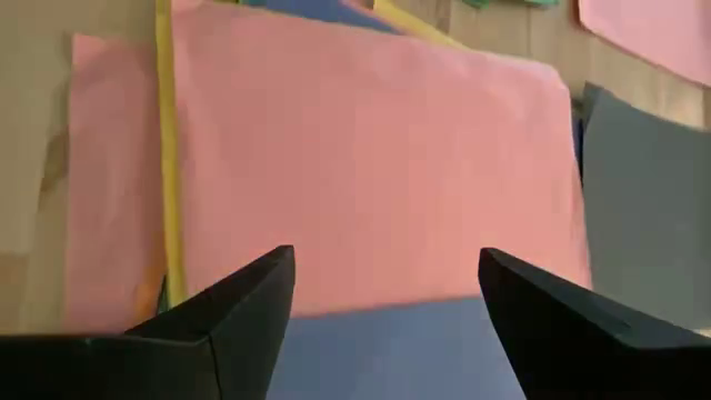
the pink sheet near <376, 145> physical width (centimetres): 17.7
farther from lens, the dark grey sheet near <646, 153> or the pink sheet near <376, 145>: dark grey sheet
